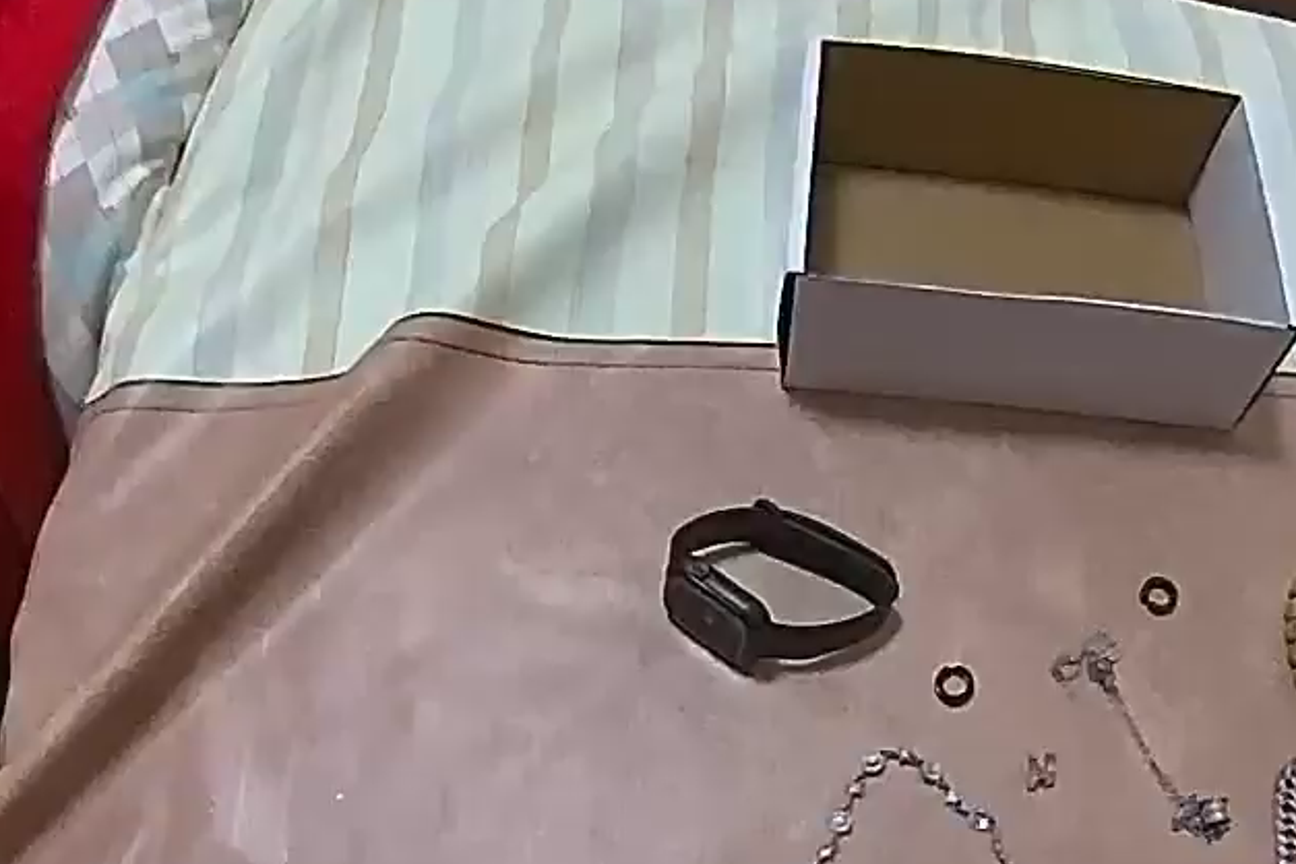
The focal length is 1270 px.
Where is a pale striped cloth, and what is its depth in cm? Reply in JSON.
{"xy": [445, 127], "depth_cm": 52.0}
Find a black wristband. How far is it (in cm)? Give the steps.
Location: (707, 602)
Opposite edges: (672, 542), (868, 640)
Span in the image = √((868 − 672)² + (640 − 542)²) = 219 px
Real span ≈ 7.7 cm
Distance from the camera = focal length × real span / span in the image = 1270 × 7.7 / 219 = 44.7 cm
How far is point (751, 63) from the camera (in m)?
0.55
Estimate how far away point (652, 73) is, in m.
0.54
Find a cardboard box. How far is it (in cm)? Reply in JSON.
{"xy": [1007, 228], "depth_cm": 51.8}
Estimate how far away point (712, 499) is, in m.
0.45
